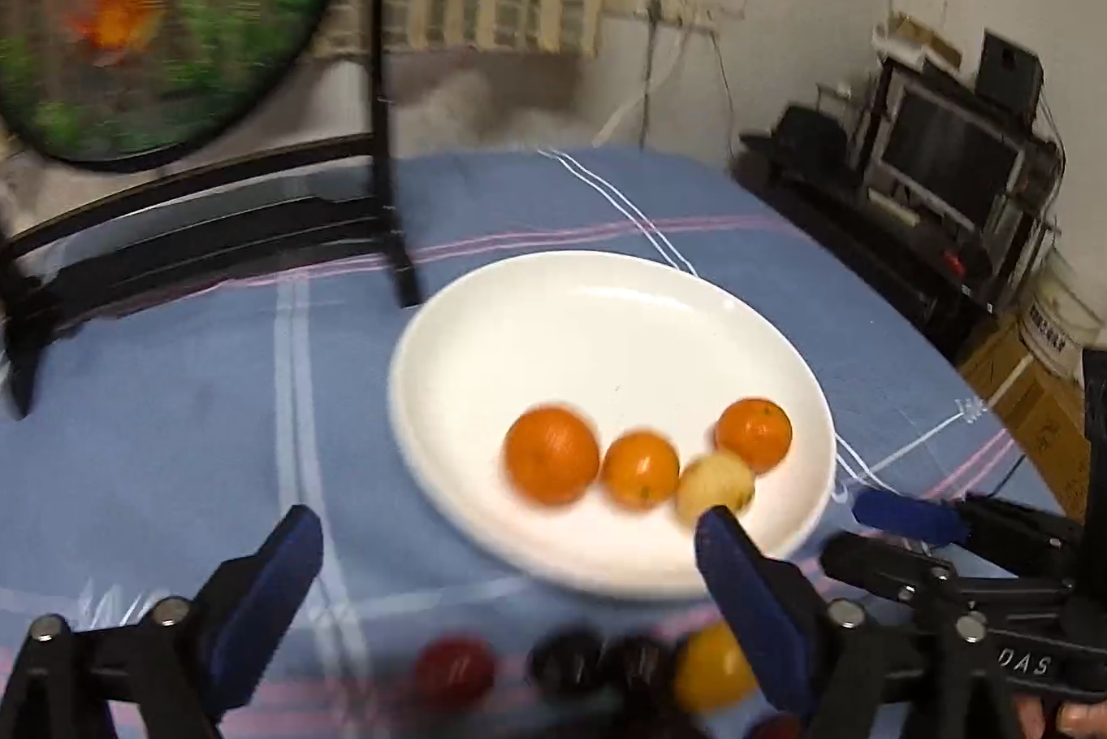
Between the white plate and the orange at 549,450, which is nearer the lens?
the orange

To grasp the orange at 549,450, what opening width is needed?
0.043 m

